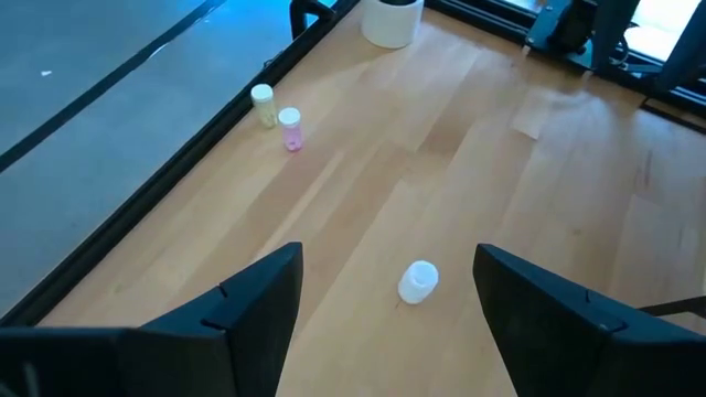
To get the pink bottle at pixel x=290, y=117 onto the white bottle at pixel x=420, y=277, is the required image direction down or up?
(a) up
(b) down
(b) down
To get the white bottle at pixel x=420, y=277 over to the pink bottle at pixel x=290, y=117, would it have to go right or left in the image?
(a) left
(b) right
(a) left
